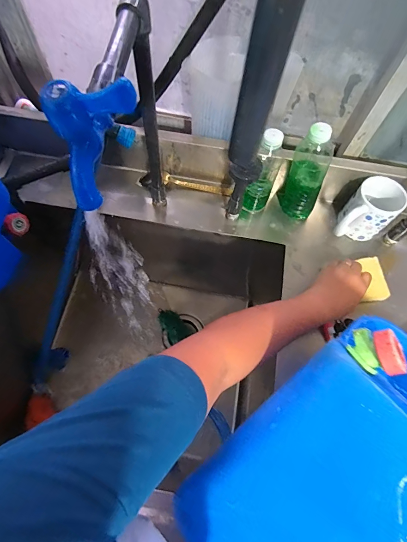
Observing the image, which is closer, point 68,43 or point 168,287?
point 68,43

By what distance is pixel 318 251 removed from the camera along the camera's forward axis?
65.0cm

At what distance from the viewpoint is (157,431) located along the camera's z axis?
0.793ft

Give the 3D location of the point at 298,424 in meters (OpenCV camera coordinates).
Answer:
(0.089, 0.144, 0.308)

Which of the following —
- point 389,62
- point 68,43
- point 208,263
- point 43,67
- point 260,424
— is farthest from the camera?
point 208,263

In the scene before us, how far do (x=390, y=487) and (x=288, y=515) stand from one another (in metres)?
0.092

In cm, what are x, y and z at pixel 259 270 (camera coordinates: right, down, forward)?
(16.0, -0.3, 91.8)

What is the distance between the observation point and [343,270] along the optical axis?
1.707 ft

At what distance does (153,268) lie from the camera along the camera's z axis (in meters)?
0.894

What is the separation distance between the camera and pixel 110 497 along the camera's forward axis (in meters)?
0.194

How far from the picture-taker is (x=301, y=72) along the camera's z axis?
1.882 ft

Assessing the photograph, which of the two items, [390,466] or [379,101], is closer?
[390,466]

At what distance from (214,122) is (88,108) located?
393mm

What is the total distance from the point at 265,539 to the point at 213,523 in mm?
55

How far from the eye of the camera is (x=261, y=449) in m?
0.317

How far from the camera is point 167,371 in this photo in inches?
11.20

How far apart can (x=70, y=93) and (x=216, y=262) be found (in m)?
0.741

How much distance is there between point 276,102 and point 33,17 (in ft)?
1.509

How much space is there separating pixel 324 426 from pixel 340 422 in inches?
0.58

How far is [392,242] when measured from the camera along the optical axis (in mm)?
626

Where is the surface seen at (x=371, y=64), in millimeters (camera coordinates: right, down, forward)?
(282, -349, 532)

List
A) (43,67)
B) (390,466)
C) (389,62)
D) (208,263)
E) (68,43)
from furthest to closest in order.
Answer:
(208,263)
(43,67)
(68,43)
(389,62)
(390,466)
